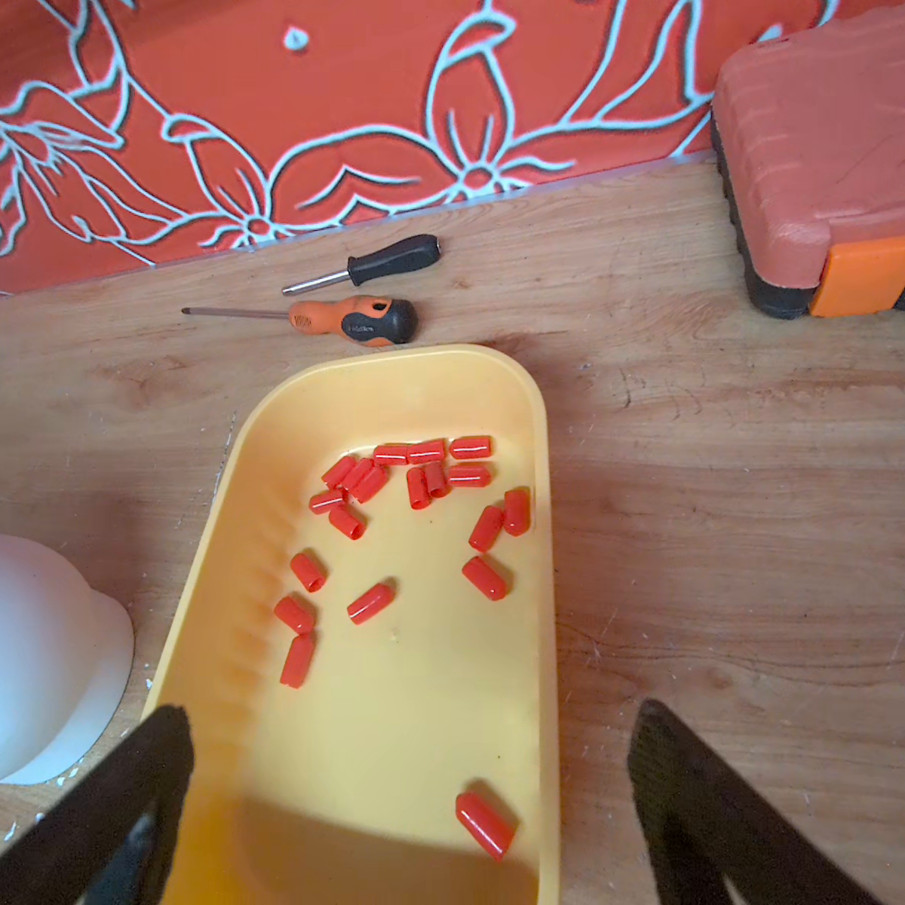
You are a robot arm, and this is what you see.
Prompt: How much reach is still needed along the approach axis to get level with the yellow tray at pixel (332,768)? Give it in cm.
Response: 8.6

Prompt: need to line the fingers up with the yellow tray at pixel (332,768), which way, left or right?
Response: left

